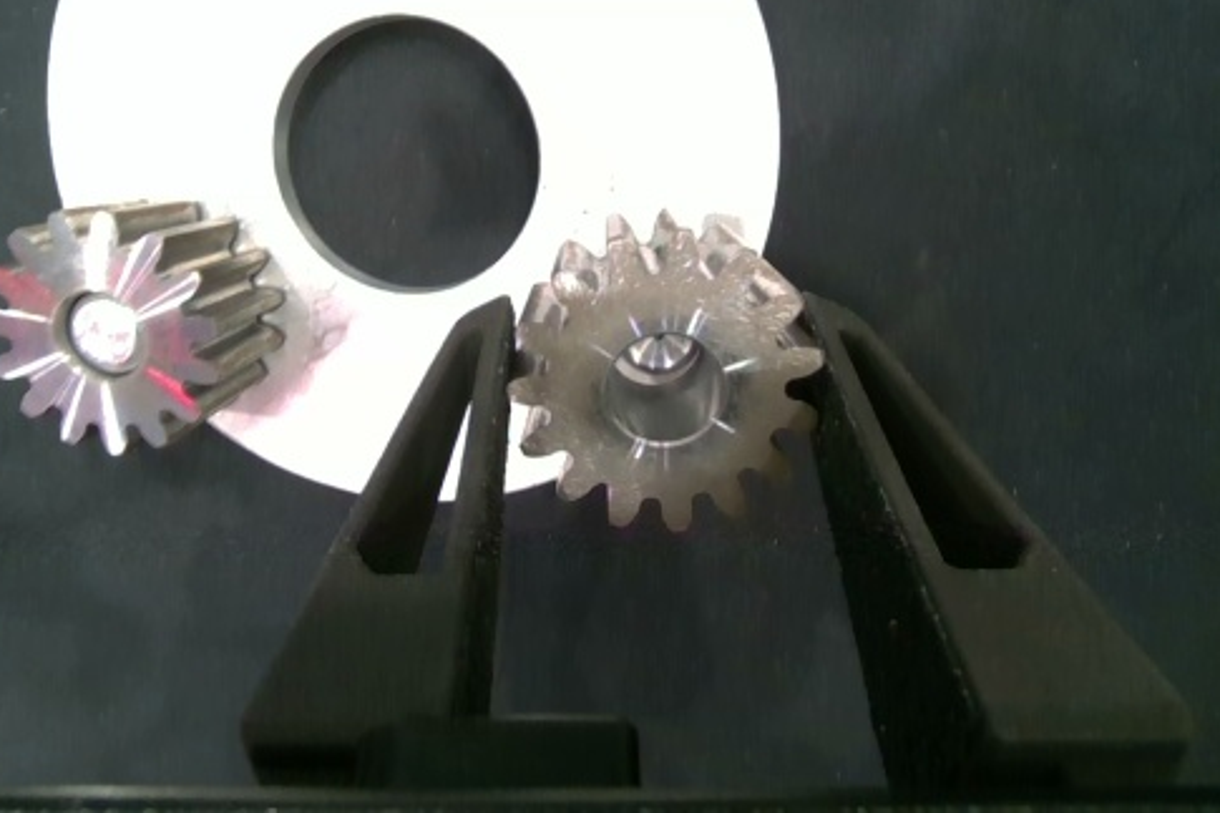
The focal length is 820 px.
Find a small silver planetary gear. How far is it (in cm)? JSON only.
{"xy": [635, 313], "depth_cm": 10.6}
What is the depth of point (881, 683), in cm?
8.6
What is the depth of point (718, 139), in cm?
14.8
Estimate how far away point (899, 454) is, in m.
0.095
